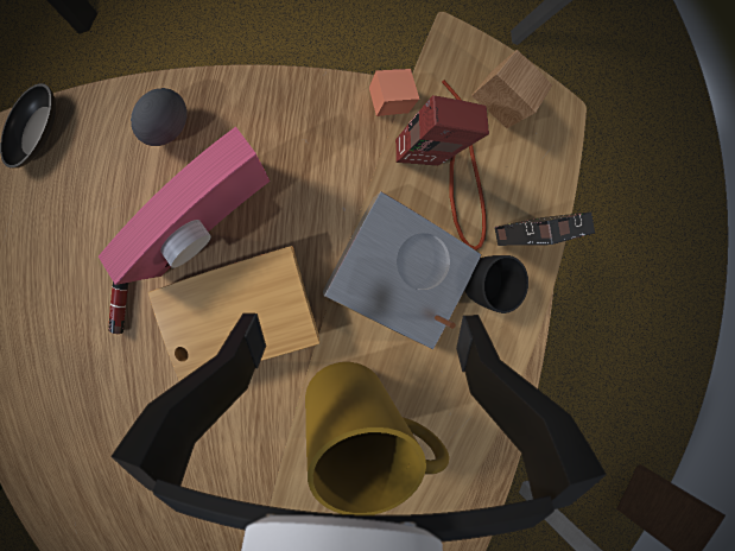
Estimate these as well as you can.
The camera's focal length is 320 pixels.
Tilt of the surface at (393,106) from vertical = 1°
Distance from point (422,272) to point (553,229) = 4.0 inches
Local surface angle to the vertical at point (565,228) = 90°
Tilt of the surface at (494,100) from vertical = 0°
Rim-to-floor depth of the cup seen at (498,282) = 1.4 inches
